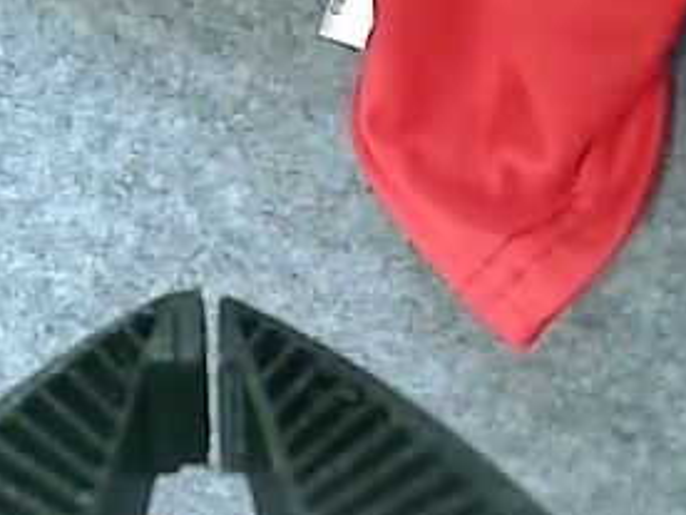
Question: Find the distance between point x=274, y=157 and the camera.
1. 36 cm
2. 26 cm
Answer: 2

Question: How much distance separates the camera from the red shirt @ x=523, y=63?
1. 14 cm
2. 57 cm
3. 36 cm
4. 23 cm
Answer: 4

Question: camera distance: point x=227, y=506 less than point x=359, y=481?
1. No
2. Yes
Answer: 1

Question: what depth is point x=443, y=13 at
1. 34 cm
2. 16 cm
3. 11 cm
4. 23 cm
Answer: 4

